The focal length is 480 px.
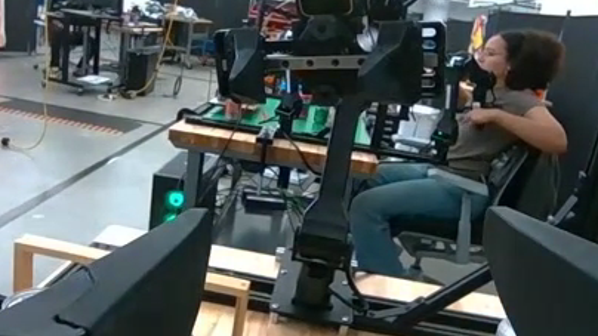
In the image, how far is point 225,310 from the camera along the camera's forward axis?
2.436ft

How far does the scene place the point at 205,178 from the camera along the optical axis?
2097 mm

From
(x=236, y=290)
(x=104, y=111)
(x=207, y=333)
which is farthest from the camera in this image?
(x=104, y=111)

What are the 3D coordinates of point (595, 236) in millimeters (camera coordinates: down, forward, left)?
(97, 672, -421)

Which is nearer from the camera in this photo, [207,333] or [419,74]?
[419,74]

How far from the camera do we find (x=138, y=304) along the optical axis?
7.3 centimetres

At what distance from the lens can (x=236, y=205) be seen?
2.870m

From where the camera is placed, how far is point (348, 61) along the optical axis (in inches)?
14.66

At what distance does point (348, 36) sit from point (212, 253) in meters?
0.600

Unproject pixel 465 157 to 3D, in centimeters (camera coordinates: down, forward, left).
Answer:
(-4.3, 195.9, -68.6)

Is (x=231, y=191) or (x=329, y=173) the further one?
(x=231, y=191)

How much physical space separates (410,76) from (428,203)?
1666 mm

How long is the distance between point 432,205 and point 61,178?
2584mm

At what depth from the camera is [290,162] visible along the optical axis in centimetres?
175.5

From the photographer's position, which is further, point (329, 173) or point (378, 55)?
point (329, 173)

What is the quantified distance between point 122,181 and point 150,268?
356.2 centimetres

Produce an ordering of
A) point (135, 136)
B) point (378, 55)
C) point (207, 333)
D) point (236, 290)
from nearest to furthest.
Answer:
point (378, 55)
point (236, 290)
point (207, 333)
point (135, 136)

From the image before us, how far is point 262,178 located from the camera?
117.83 inches

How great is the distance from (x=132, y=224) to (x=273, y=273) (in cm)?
222.2

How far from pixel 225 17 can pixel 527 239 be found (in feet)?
18.955

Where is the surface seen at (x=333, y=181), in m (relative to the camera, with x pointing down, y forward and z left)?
(0.020, 0.727, -0.053)

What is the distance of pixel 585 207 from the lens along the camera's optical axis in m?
0.665

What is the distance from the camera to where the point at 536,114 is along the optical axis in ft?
6.107
